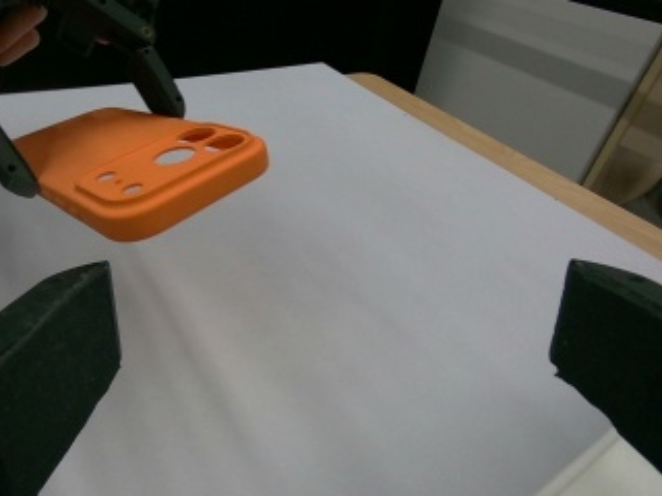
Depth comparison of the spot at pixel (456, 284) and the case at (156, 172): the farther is the spot at pixel (456, 284).
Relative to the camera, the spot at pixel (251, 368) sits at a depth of 25.0 centimetres.
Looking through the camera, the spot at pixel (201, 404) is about 22.8 centimetres away.
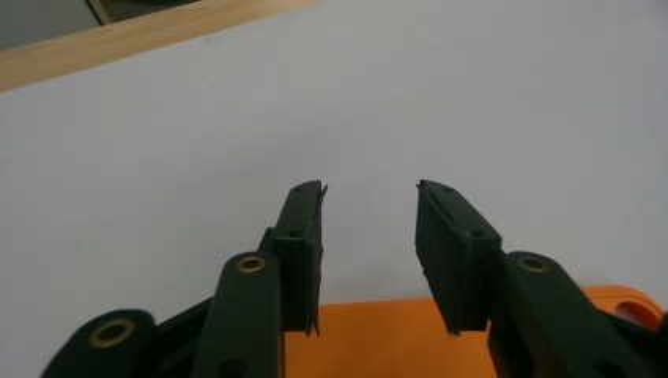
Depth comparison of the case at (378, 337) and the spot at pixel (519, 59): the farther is the spot at pixel (519, 59).
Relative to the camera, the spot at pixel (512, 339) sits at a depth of 6.5 centimetres.
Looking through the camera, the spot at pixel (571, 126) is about 20.5 centimetres away.
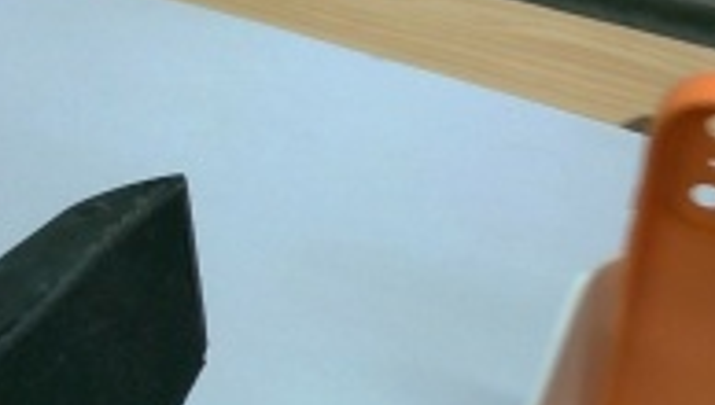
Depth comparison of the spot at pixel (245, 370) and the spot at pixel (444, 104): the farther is the spot at pixel (444, 104).
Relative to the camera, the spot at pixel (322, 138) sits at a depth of 37.9 centimetres.
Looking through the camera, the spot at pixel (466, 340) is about 29.7 centimetres away.
